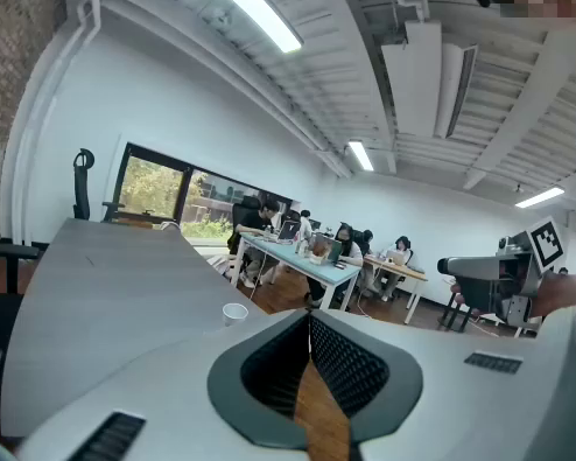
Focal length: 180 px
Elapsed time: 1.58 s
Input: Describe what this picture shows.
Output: A wide-angle view from a dark gripper over a grey table with a white cup on it, in a bright office where people work at desks near a long window.
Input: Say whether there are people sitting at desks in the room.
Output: Yes, several people are sitting at desks in the background.
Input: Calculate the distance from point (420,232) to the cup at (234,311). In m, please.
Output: 4.17 m.
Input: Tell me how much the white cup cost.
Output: Can't tell from the photo.
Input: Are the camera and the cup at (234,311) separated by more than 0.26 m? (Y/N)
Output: Y.
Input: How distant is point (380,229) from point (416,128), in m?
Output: 2.50 m.
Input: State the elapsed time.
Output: 1.58 s
